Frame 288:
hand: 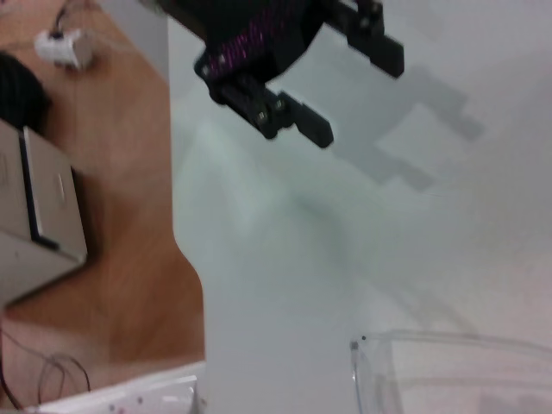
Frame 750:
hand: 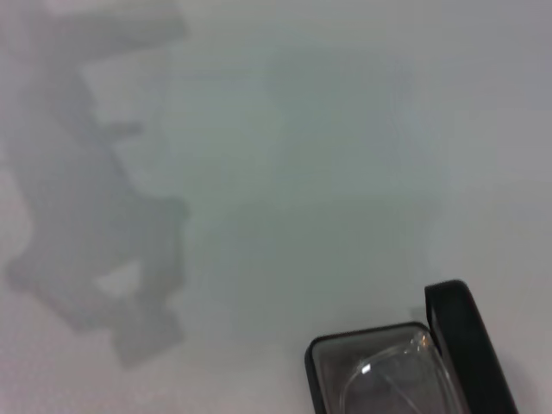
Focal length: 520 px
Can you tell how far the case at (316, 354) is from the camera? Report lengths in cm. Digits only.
25.8

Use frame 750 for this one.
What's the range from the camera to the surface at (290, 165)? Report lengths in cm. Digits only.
32.8

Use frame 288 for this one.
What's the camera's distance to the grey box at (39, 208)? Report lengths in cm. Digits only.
121.5

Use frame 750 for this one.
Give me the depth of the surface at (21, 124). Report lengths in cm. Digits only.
31.0

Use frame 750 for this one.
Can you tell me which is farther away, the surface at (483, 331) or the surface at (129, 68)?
surface at (129, 68)

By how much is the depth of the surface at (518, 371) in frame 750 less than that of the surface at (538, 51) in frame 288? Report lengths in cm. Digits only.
11.6

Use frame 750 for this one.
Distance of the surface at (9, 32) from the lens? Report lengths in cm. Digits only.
34.3

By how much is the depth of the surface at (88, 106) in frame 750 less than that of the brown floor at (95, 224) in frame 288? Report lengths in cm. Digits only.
109.5

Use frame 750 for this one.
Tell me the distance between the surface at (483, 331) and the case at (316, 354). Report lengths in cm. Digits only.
8.5

